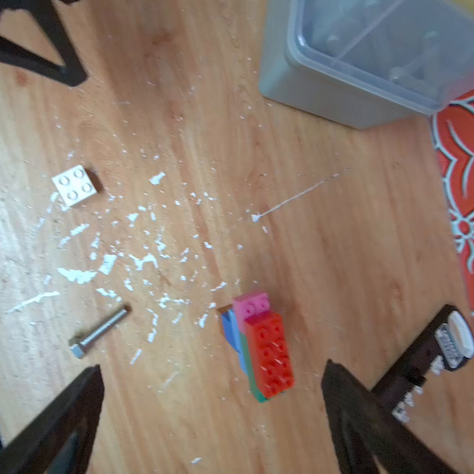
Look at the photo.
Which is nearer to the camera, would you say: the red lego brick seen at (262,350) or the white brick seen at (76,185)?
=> the red lego brick
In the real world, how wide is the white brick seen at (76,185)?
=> 3.7 cm
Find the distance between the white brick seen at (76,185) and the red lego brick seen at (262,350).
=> 24.6 cm
